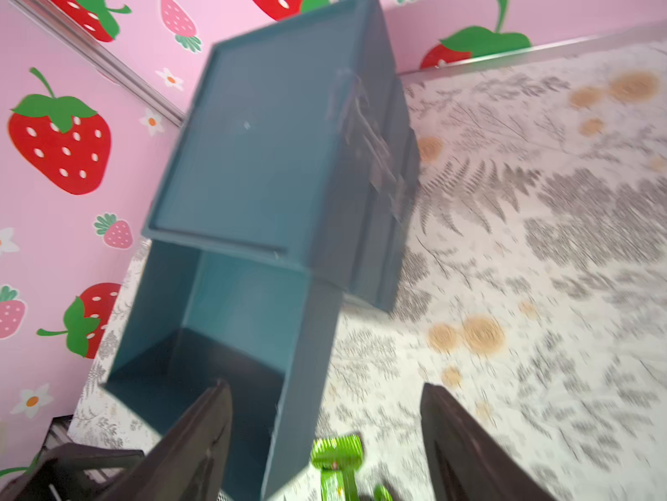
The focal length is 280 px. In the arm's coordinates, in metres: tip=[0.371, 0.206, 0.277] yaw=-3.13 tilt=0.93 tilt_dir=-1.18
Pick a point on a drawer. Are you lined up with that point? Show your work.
Drawer: pixel (232, 319)
Where the gripper would land, going straight down: (428, 378)
Gap right in the image ≈ -0.153 m
Gap up in the image ≈ 0.049 m
Image right, in the arm's axes = (cos(yaw), sin(yaw)) = (cos(-3.13), sin(-3.13)) = (-1.000, -0.012)
Image up, in the arm's axes = (-sin(yaw), cos(yaw)) = (0.012, -1.000)
Move = gap right × image right + gap up × image up = -0.153 × (-1.000, -0.012) + 0.049 × (0.012, -1.000) = (0.154, -0.047) m
Target = tip + move = (0.371, 0.206) + (0.154, -0.047) = (0.525, 0.159) m
Length of the move = √(0.154² + (-0.047)²) = 0.161 m
Lined up (within 0.02 m)? 0.161 ≥ 0.02, so no
